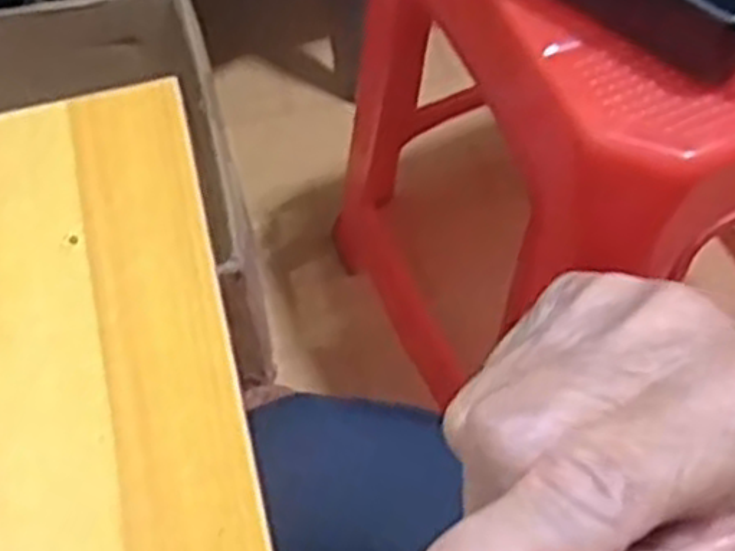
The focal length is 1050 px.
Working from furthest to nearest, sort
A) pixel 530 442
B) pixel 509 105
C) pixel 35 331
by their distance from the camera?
pixel 509 105 > pixel 35 331 > pixel 530 442

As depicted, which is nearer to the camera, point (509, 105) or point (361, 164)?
point (509, 105)

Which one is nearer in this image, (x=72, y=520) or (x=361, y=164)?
(x=72, y=520)

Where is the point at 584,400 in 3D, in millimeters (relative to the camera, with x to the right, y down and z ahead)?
(43, 25, 210)

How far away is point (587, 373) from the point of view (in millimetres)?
214

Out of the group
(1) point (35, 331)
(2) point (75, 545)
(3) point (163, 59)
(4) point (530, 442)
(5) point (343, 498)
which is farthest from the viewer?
(3) point (163, 59)

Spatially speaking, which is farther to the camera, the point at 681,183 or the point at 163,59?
the point at 163,59

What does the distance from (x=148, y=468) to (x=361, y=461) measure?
11.4 centimetres

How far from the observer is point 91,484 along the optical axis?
0.376 metres

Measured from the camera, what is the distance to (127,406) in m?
0.388

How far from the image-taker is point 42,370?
1.310 feet

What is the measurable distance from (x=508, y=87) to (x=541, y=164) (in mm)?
45

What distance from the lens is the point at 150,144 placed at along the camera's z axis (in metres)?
0.440

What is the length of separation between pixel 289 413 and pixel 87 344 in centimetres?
11.7

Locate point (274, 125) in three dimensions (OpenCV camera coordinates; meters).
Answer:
(-0.091, -0.146, 1.018)

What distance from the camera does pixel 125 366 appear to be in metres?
0.396

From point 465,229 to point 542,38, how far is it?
17.74 inches

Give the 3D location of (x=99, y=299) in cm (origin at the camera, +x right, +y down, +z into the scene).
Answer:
(-10.4, 0.9, 41.1)

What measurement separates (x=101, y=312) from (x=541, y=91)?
0.238 m

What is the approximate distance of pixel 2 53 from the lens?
0.875 m

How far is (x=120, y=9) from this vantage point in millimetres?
877

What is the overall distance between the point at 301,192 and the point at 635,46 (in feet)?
1.765

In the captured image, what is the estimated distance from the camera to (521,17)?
517mm
